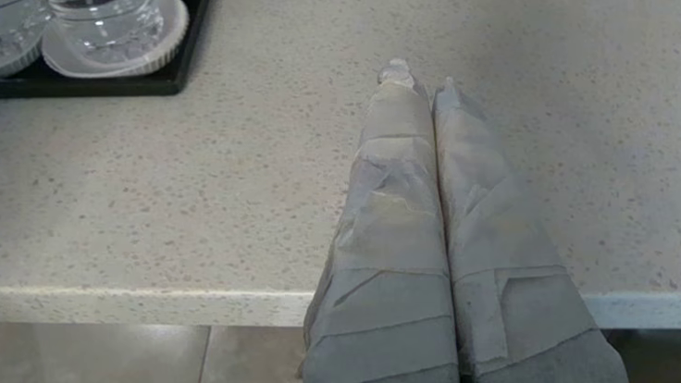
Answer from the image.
- Let me know the depth of the point at (439, 6). Reply in plain English.
- Depth: 399 millimetres.
- Let me know the depth of the point at (154, 180). Reply in plain English.
- Depth: 319 millimetres.
- Let me know the depth of the point at (217, 274). Reply in plain English.
- Depth: 287 millimetres.
- Let me know the depth of the point at (626, 81). Reply in plain English.
- Depth: 350 millimetres.
- Let me know the depth of the point at (246, 18). Reply in plain English.
- Depth: 398 millimetres.
- Let me know the depth of the point at (285, 17). Reply in plain English.
- Depth: 398 millimetres.
- does the point at (109, 253) sit further than 600 millimetres away from the lens
Write 1 for yes and 0 for no.
- 0
